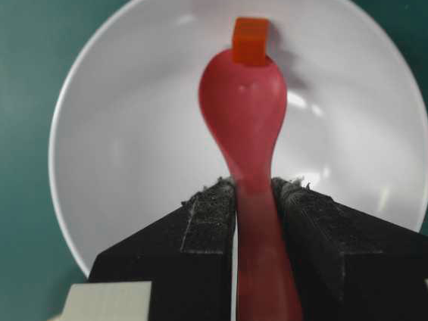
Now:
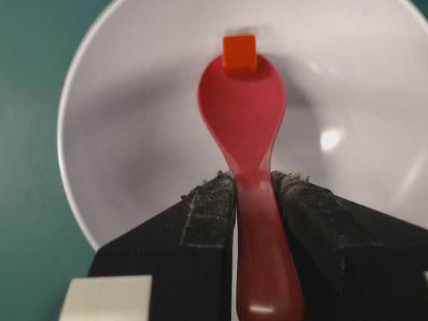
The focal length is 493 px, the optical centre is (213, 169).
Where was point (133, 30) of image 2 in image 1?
[119, 56]
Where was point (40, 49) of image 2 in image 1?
[31, 40]
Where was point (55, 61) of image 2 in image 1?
[47, 53]
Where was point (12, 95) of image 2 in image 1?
[7, 87]
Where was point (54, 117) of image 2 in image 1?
[50, 111]
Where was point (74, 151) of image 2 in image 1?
[67, 182]
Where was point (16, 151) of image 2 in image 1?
[15, 143]
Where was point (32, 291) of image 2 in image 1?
[40, 271]
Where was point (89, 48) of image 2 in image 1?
[76, 82]
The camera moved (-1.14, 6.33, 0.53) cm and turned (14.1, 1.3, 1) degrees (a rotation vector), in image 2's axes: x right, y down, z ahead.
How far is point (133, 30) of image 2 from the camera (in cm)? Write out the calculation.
In image 1: (119, 56)
Lens distortion: small
Corrected for the turn = (119, 56) rotated by (-14.1, -1.3, -1) degrees = (109, 181)
Disparity in y = 181 - 30 = 151 px
Pixels from centre = 181 - 169 = 12 px
Depth = (focal length * move down - pixels from centre * move ahead) / disparity = (493 * 6.33 - 12 * 0.53) / 151 = (3120.69 - 6.36) / 151 = 3114.33 / 151 = 20.6 cm
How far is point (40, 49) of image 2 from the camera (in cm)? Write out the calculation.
In image 1: (31, 40)
Lens distortion: small
Corrected for the turn = (31, 40) rotated by (-14.1, -1.3, -1) degrees = (23, 167)
Disparity in y = 167 - 49 = 118 px
Pixels from centre = 167 - 169 = -2 px
Depth = (focal length * move down - pixels from centre * move ahead) / disparity = (493 * 6.33 - (-2) * 0.53) / 118 = (3120.69 - (-1.06)) / 118 = 3121.75 / 118 = 26.5 cm
